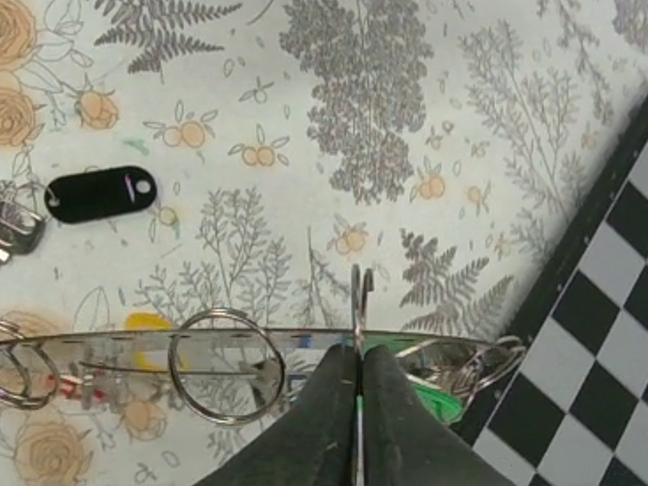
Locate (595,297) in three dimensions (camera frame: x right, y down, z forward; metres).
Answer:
(0.149, 0.030, 0.410)

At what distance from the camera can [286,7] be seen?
40.6 cm

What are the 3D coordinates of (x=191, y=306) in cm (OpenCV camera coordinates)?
(-5.9, 2.9, 34.9)

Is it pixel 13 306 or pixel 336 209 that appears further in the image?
pixel 336 209

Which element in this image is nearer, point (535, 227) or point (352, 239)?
point (352, 239)

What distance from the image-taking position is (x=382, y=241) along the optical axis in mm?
393

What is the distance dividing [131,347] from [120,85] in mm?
123

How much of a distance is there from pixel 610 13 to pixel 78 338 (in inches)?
15.33

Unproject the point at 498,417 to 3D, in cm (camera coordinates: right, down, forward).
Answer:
(8.6, 8.6, 37.0)

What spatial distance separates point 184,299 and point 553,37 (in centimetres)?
28.5

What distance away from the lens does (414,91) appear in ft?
1.390

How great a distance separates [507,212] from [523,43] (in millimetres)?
112

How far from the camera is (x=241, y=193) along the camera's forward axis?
37.1 centimetres

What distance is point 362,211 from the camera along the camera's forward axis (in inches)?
15.48

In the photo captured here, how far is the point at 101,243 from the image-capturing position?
1.122 ft

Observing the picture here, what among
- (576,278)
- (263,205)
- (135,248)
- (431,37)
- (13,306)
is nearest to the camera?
(13,306)

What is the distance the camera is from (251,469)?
0.086 m

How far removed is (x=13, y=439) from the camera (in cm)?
31.0

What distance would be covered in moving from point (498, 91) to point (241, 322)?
0.210 m

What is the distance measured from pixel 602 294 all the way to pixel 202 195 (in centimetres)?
22.2

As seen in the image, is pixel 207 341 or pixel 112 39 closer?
pixel 207 341

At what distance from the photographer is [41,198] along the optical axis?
338 mm

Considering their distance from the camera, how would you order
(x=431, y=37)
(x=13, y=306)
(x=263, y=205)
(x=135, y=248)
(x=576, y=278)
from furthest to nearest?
(x=431, y=37) → (x=576, y=278) → (x=263, y=205) → (x=135, y=248) → (x=13, y=306)
